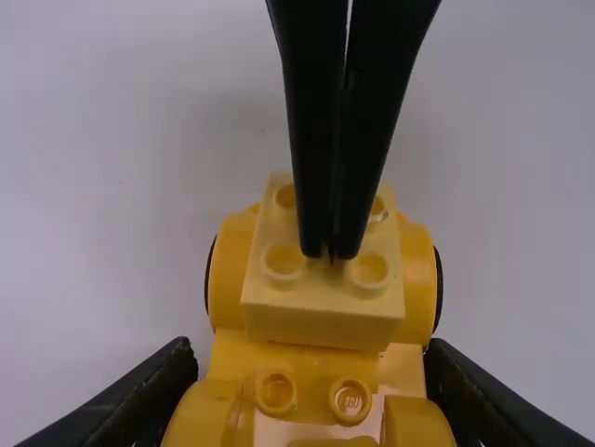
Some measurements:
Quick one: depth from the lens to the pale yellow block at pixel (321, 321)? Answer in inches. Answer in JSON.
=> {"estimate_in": 3.0}
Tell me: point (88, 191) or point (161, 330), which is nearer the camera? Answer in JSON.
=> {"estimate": "point (161, 330)"}
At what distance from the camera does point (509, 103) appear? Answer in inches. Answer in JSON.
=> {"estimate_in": 6.9}
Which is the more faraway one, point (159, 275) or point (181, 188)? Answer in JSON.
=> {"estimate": "point (181, 188)"}
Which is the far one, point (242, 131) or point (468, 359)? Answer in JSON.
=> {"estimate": "point (242, 131)"}
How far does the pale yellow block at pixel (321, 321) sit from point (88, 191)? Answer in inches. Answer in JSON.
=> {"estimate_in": 4.7}
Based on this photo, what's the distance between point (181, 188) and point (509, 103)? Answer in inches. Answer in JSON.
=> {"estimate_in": 6.2}
